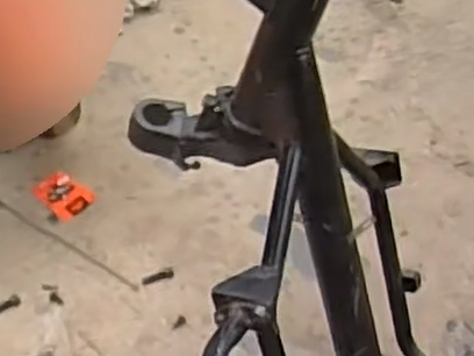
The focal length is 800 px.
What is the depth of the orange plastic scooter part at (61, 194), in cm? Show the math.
Opposite edges: (49, 176), (81, 213)
True size ≈ 6.4 cm
Size in pixels = √((81 − 49)² + (213 − 176)²) = 49 px
Distance from the camera = focal length × true size ÷ size in pixels = 800 × 6.4 ÷ 49 = 104.5 cm
